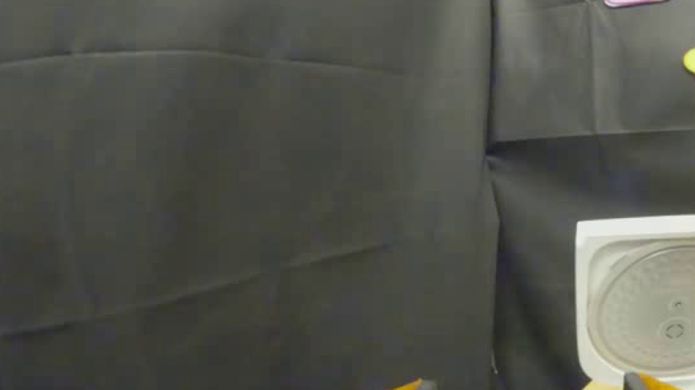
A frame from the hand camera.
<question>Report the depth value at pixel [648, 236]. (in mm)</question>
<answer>Approximately 338 millimeters</answer>
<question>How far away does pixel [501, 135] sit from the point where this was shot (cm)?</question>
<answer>Approximately 104.1 centimeters</answer>
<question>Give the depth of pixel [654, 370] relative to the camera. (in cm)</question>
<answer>Approximately 37.4 centimeters</answer>
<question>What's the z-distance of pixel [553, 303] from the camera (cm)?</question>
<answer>Approximately 94.2 centimeters</answer>
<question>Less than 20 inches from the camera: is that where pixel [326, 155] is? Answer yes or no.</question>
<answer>No</answer>
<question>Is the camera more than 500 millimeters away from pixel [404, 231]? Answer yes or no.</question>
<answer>Yes</answer>
